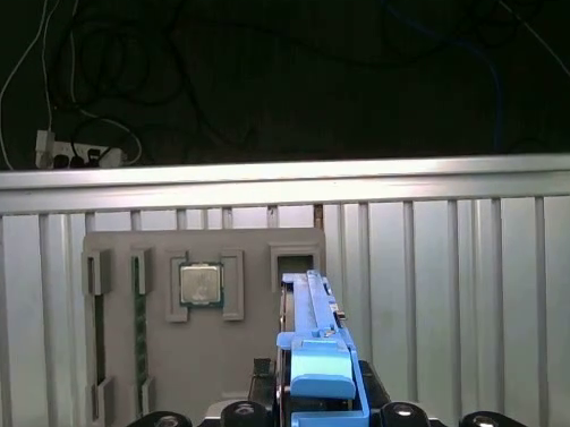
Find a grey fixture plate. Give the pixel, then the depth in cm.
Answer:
(257, 349), 38.6 cm

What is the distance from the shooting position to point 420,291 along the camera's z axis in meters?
0.40

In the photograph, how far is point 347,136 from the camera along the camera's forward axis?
4.060ft

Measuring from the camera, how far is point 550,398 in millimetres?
404

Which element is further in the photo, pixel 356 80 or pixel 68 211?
pixel 356 80

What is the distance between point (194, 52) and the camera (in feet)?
4.01

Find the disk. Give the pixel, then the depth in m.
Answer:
(313, 319), 0.165 m

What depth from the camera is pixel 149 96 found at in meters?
1.22

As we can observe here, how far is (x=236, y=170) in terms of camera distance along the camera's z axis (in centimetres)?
39.2

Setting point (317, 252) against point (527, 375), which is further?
point (527, 375)

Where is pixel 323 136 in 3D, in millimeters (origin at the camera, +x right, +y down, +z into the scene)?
(106, -213, 1236)

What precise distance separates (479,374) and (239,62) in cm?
103.9

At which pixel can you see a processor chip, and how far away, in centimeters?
(201, 285), 37.4 centimeters

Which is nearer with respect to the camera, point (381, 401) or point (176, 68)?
point (381, 401)

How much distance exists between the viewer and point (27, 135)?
122.4 centimetres

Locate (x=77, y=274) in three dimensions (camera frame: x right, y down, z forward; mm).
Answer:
(-182, 53, 393)

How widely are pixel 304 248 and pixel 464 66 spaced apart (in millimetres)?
1096

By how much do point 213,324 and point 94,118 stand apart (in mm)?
1023

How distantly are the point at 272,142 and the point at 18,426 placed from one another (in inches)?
37.08

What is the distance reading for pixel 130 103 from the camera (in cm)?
122.5
